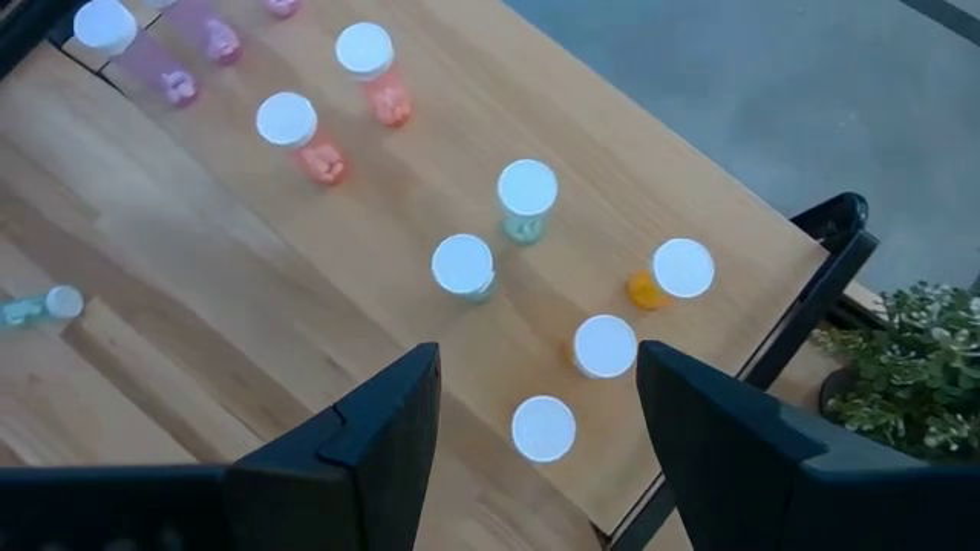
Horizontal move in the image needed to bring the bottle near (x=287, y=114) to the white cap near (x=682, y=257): right.
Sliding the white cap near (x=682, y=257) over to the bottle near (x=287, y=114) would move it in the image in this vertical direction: up.
